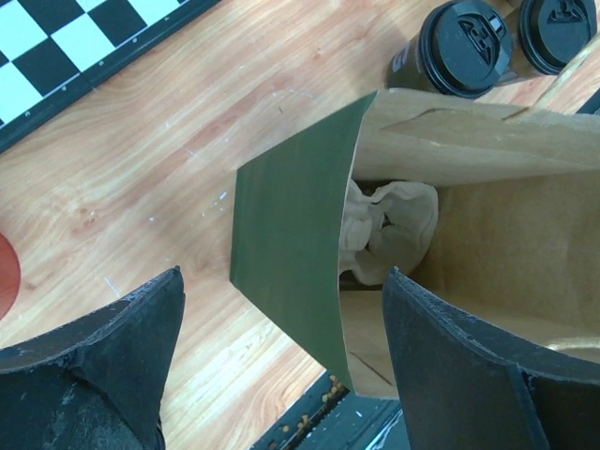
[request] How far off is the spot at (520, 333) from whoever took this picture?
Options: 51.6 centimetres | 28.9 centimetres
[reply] 28.9 centimetres
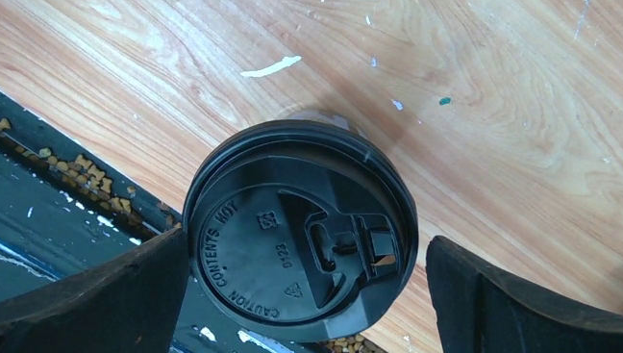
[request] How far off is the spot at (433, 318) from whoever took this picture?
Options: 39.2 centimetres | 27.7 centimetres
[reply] 27.7 centimetres
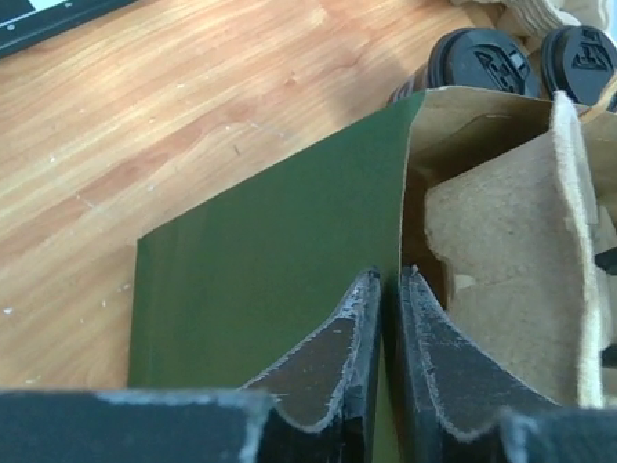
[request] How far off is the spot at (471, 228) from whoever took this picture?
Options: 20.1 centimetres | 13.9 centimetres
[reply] 20.1 centimetres
